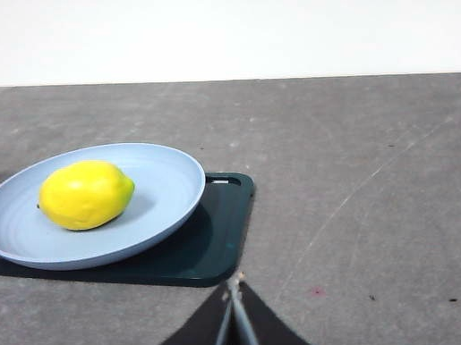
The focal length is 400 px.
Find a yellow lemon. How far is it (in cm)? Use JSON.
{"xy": [87, 195], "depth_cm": 32.8}
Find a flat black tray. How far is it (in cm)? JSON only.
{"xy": [217, 237], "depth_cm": 34.0}
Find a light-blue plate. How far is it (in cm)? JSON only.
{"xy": [171, 193], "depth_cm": 38.7}
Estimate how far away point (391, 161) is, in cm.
44.0
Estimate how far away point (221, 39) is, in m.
0.70
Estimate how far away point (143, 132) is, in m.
0.56
